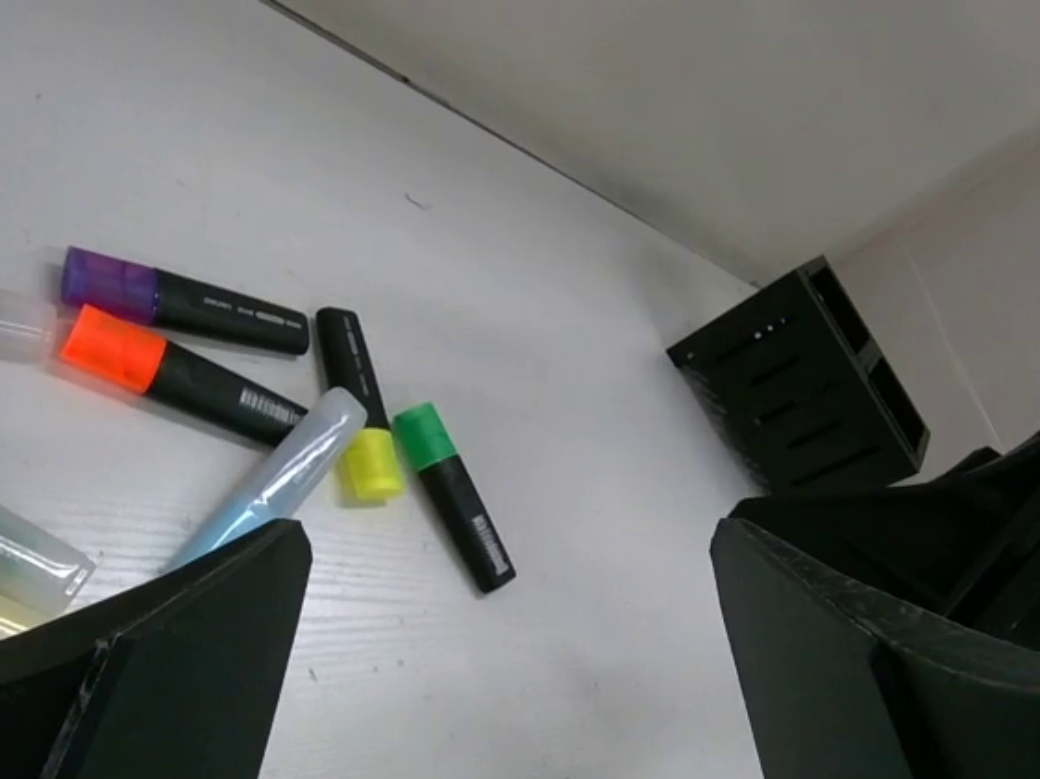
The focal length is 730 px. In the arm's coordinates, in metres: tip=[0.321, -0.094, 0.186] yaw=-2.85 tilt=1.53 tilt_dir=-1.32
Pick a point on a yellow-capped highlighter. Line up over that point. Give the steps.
Yellow-capped highlighter: pixel (369, 467)
Going straight down, the gripper lands at: (191, 718)
Gap right in the image ≈ 0.046 m
Gap up in the image ≈ 0.122 m
Image right, in the arm's axes = (cos(yaw), sin(yaw)) = (cos(-2.85), sin(-2.85)) = (-0.958, -0.287)
Image up, in the arm's axes = (-sin(yaw), cos(yaw)) = (0.287, -0.958)
Move = gap right * image right + gap up * image up = 0.046 * (-0.958, -0.287) + 0.122 * (0.287, -0.958) = (-0.009, -0.130) m
Goal = tip + move = (0.321, -0.094) + (-0.009, -0.130) = (0.312, -0.224) m
Length of the move = sqrt((-0.009)^2 + (-0.130)^2) = 0.130 m
Lined up before moving (within 0.02 m)? 0.130 >= 0.02, so no
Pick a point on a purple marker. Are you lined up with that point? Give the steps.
Purple marker: pixel (143, 295)
Going straight down, the gripper lands at: (191, 718)
Gap right in the image ≈ -0.069 m
Gap up in the image ≈ 0.154 m
Image right, in the arm's axes = (cos(yaw), sin(yaw)) = (cos(-2.85), sin(-2.85)) = (-0.958, -0.287)
Image up, in the arm's axes = (-sin(yaw), cos(yaw)) = (0.287, -0.958)
Move = gap right * image right + gap up * image up = -0.069 * (-0.958, -0.287) + 0.154 * (0.287, -0.958) = (0.110, -0.128) m
Goal = tip + move = (0.321, -0.094) + (0.110, -0.128) = (0.431, -0.222) m
Length of the move = sqrt(0.110^2 + (-0.128)^2) = 0.169 m
Lined up (within 0.02 m)? 0.169 >= 0.02, so no
